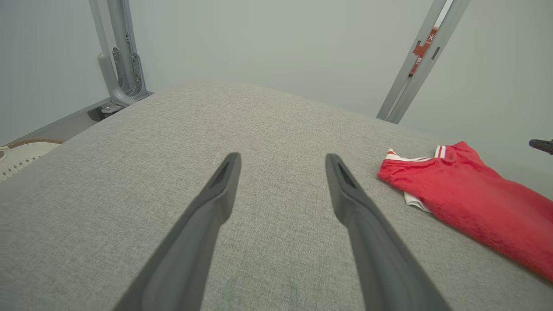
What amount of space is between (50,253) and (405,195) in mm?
347

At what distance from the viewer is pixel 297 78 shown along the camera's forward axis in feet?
2.386

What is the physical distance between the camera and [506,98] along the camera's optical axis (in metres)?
0.579

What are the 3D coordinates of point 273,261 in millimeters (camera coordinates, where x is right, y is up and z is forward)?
(-1, -95, 176)

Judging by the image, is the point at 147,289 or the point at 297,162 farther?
the point at 297,162

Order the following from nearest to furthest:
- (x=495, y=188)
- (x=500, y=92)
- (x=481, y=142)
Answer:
1. (x=495, y=188)
2. (x=500, y=92)
3. (x=481, y=142)

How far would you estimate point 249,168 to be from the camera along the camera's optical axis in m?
0.248

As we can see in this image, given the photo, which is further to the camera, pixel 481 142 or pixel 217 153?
pixel 481 142

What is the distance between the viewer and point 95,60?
715 mm

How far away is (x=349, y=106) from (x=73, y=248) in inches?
29.28

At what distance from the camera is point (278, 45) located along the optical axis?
68.5 cm

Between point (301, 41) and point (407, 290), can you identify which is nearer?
point (407, 290)

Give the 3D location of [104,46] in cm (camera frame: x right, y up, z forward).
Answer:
(-60.9, 36.7, 72.6)

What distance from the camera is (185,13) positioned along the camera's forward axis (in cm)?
70.1

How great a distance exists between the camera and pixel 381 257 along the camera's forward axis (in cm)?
5.8

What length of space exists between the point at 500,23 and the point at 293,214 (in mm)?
735

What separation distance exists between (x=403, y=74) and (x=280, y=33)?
40.1cm

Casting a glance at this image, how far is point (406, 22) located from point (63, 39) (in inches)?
39.30

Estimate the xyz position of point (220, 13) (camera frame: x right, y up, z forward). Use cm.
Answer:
(-17.8, 44.1, 67.4)

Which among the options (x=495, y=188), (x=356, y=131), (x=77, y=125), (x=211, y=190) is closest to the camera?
(x=211, y=190)

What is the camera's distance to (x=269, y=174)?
0.801ft

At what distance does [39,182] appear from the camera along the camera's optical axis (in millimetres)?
204

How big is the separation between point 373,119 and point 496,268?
292 millimetres
